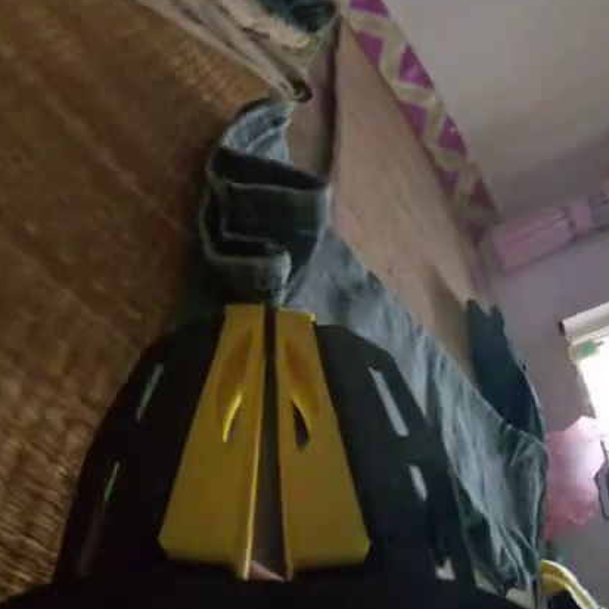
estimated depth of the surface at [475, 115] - 1950 mm
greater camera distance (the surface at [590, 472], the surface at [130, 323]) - The surface at [590, 472]
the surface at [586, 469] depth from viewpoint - 1152 mm
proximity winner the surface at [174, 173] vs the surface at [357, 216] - The surface at [174, 173]
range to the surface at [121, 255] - 171 mm
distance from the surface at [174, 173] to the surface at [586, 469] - 1516 mm
